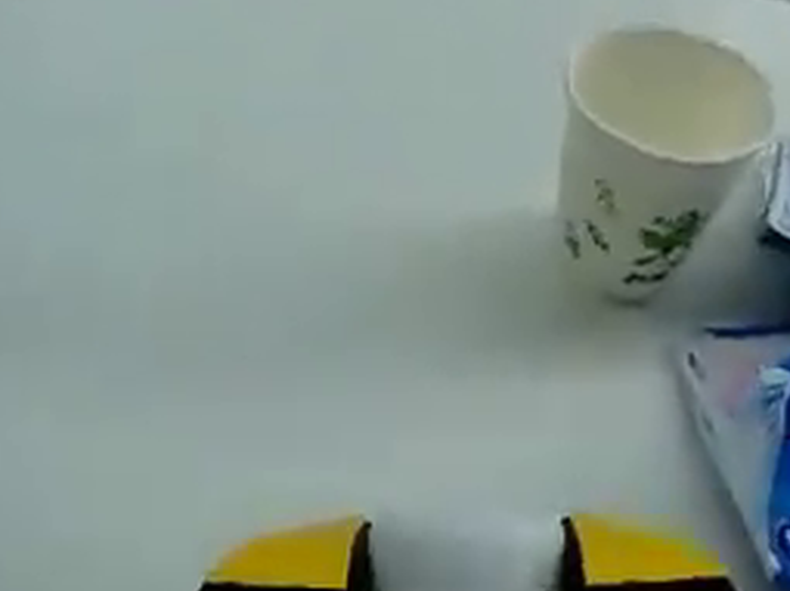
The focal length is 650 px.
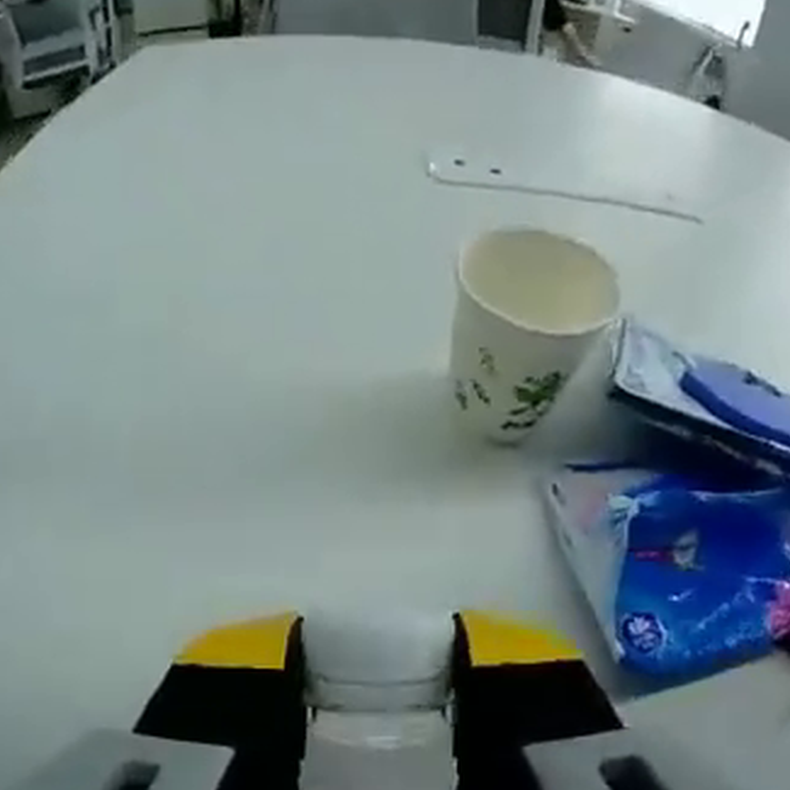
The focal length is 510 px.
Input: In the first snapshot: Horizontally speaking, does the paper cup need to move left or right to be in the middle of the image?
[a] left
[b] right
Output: [a]
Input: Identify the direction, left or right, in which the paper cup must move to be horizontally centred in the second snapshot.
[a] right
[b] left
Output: [b]
